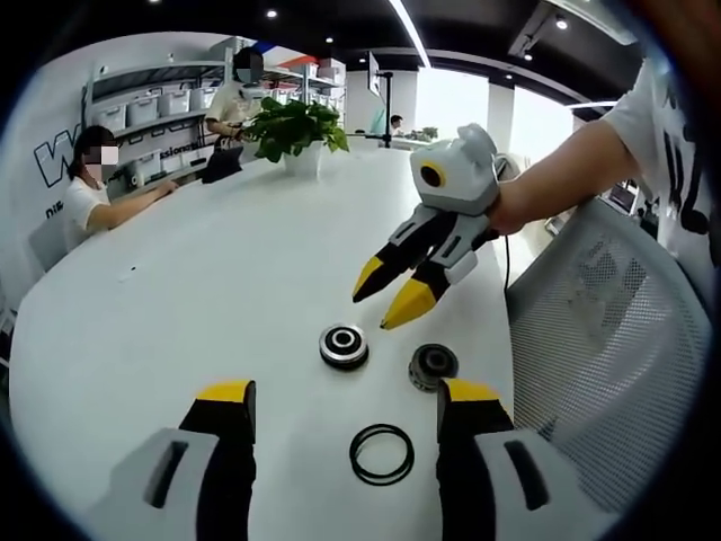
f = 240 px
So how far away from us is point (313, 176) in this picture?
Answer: 77.2 centimetres
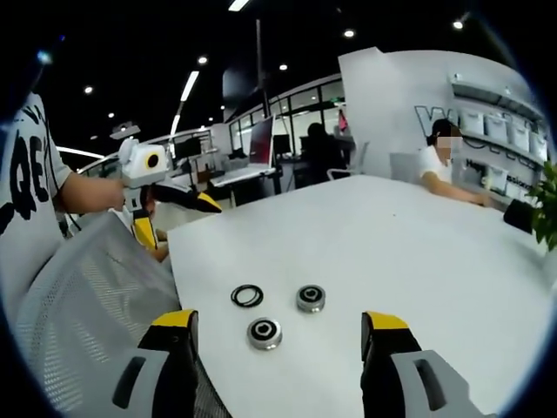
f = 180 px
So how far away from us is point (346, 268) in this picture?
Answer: 31.0 centimetres
